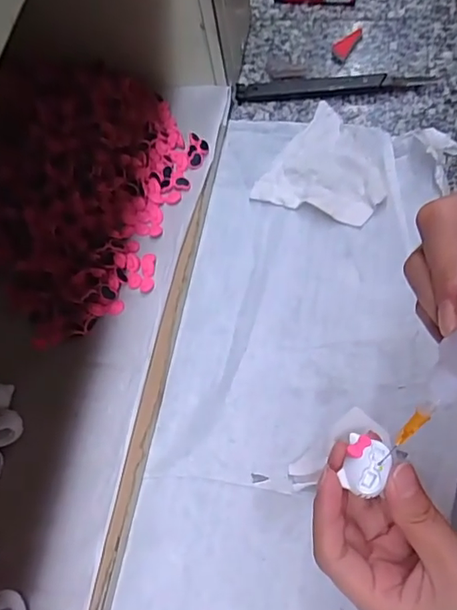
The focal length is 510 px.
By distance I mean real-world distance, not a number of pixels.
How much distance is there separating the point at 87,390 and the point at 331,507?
193 mm

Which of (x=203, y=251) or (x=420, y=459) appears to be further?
(x=203, y=251)

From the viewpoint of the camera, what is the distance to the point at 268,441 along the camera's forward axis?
310 mm

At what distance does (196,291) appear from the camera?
38.1 centimetres

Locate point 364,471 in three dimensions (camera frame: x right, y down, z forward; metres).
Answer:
(0.059, 0.072, 0.204)

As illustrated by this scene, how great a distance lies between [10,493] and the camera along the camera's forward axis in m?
0.303

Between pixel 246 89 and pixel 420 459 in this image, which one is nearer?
pixel 420 459

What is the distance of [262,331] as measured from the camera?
0.349m

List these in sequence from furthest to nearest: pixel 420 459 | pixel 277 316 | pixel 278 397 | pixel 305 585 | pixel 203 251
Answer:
pixel 203 251, pixel 277 316, pixel 278 397, pixel 420 459, pixel 305 585

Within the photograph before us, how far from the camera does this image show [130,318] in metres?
0.356

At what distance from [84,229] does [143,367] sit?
0.369ft

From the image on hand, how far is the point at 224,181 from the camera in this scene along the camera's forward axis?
427 millimetres

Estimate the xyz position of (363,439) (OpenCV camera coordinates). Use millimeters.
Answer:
(60, 60, 212)

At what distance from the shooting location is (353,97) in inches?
17.74

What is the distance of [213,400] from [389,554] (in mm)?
150

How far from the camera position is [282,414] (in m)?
0.317

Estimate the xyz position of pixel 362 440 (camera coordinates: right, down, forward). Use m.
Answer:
(0.059, 0.060, 0.211)

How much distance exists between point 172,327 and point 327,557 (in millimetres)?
194

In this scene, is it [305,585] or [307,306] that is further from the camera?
[307,306]

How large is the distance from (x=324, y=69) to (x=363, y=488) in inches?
15.24

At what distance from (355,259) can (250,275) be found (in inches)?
3.02

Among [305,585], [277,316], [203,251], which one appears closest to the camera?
[305,585]

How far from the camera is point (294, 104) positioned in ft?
1.500
